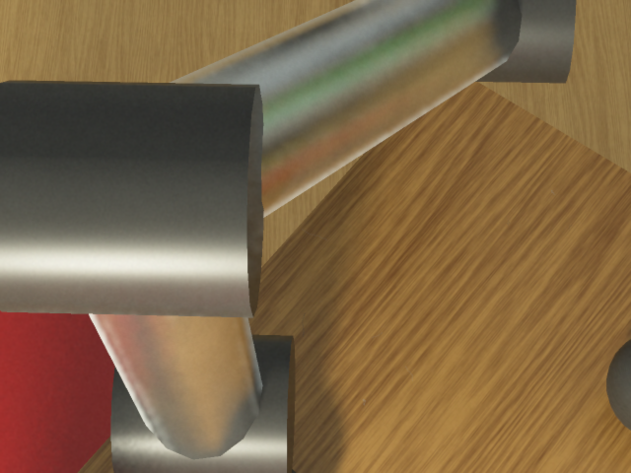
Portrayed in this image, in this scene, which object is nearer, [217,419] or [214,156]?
[214,156]

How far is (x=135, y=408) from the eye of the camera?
638mm

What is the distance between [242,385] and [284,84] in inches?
5.43

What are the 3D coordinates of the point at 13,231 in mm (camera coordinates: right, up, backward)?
(-78, 1, -418)

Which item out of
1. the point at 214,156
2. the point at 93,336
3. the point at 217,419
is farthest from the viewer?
the point at 93,336

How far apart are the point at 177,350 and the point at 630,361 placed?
0.364 metres

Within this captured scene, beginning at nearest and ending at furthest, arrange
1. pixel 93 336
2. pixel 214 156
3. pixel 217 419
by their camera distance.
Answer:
pixel 214 156 → pixel 217 419 → pixel 93 336

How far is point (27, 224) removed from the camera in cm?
41.7

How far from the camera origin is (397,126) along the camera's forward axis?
0.565 meters

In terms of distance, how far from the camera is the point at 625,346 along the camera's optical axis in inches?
32.19

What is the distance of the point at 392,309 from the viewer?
2.880 ft

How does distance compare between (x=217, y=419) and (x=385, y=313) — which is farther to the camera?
(x=385, y=313)

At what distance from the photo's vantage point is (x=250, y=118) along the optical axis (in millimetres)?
421

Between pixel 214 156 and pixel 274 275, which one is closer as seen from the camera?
pixel 214 156

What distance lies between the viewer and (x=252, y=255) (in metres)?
0.437

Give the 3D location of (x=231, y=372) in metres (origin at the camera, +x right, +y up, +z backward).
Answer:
(-0.029, -0.047, -0.556)

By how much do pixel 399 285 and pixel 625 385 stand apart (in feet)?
0.472

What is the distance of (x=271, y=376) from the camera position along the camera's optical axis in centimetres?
64.1

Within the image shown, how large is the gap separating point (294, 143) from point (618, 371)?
0.378 metres

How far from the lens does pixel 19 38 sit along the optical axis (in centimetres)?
182.4

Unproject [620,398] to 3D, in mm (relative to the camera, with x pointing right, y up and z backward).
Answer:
(153, -81, -807)

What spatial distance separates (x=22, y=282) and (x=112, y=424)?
220 millimetres

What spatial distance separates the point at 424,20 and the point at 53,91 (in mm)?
189
